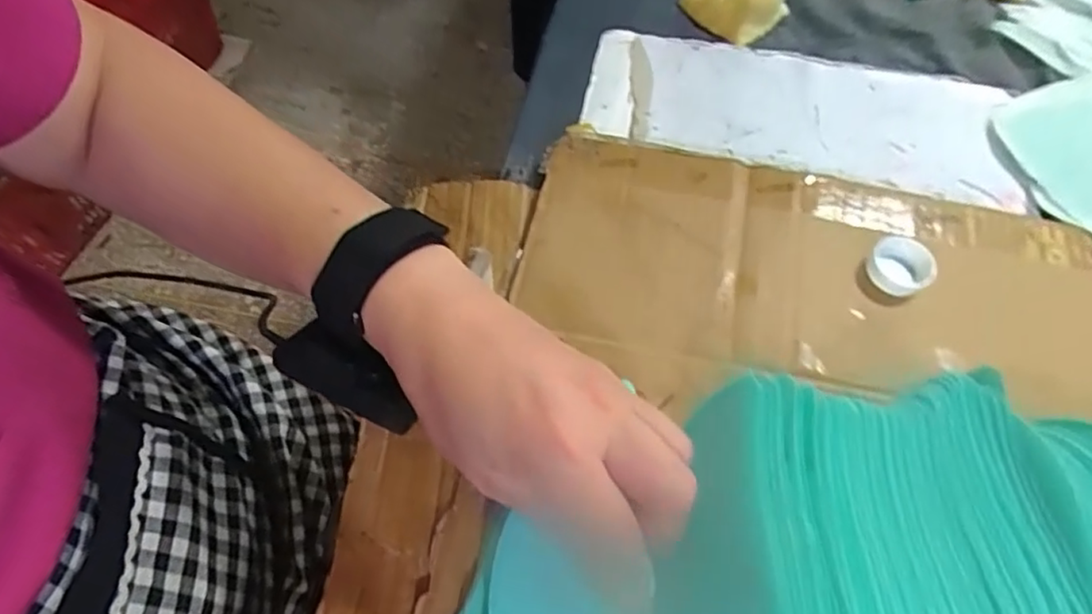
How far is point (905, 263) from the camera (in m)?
0.346
